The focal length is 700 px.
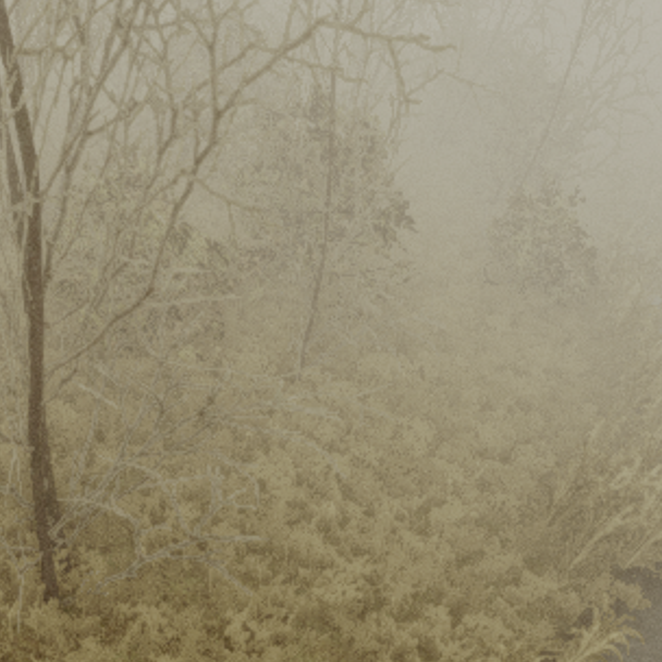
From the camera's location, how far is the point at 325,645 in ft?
25.1

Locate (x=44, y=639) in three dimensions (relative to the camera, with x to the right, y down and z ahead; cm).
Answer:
(-303, 325, 688)

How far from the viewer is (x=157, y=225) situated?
10408mm

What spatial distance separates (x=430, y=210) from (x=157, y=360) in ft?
46.2

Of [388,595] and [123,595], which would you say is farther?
[388,595]

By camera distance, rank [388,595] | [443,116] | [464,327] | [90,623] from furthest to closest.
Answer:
[443,116], [464,327], [388,595], [90,623]

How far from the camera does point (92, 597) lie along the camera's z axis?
7.09m

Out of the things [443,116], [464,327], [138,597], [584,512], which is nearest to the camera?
[138,597]

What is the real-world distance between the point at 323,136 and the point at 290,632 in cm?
828

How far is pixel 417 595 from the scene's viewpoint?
8663 millimetres

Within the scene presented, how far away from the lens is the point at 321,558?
846 cm

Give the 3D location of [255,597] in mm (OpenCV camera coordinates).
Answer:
(-828, 2947, 7263)

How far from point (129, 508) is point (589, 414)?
814 centimetres

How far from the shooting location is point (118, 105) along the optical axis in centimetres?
520

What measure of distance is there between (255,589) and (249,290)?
710 cm

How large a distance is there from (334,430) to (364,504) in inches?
56.6

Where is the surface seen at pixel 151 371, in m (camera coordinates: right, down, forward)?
(-2.66, 0.66, 10.44)

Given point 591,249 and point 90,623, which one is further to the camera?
point 591,249

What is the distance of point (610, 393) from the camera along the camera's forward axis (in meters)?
14.3

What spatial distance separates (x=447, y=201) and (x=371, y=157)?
8727 mm

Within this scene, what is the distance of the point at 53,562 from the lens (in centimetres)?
701

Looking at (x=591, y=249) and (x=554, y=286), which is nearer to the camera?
(x=591, y=249)

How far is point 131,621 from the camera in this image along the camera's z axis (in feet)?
23.1
